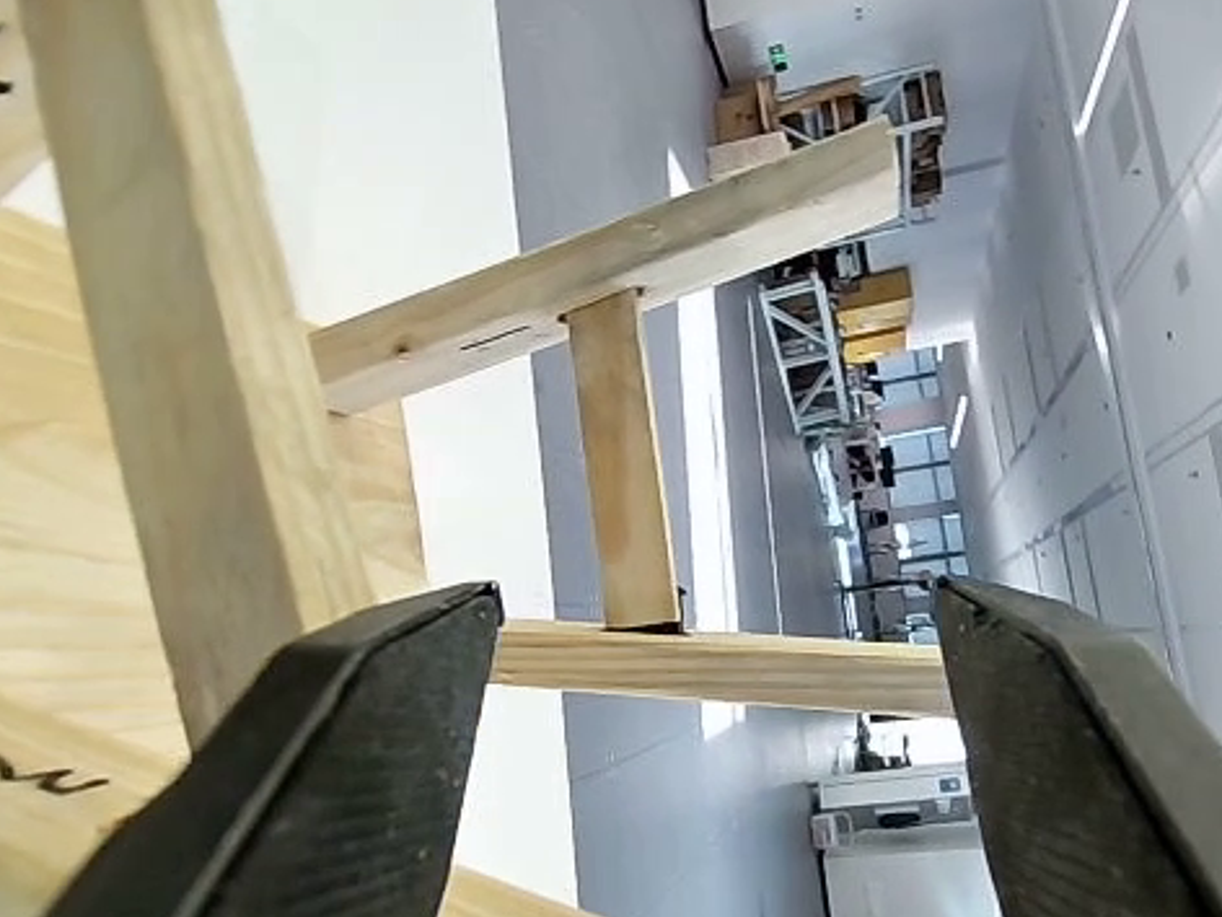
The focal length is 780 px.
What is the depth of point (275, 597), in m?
0.097
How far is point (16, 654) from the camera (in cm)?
18.6
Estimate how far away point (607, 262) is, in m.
0.237
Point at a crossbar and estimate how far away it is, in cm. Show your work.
Location: (721, 664)
Edges: (721, 701), (727, 634)
Apparent size = sqrt((727 - 721)^2 + (701 - 634)^2) = 67 px
Actual size ≈ 2.1 cm
Distance = focal length * actual size / apparent size = 780 * 2.1 / 67 = 24.4 cm
